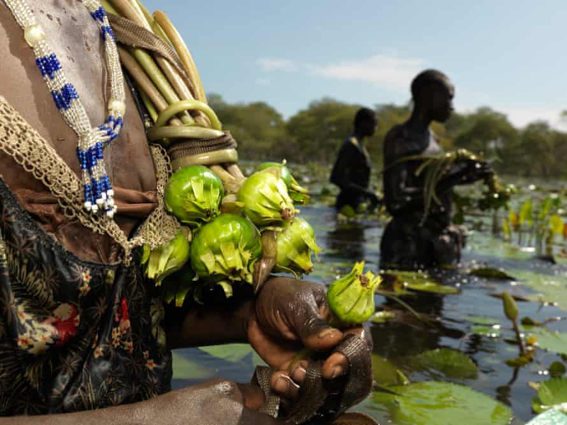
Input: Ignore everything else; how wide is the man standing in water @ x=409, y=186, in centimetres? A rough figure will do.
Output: That'd be about 43 centimetres.
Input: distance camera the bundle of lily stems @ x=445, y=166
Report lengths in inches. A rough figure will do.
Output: Depth: 135 inches.
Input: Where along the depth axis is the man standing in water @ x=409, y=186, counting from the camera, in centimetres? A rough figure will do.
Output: Approximately 355 centimetres.
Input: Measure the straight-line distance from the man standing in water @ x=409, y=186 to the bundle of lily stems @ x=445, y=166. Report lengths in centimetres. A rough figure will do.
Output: About 19 centimetres.
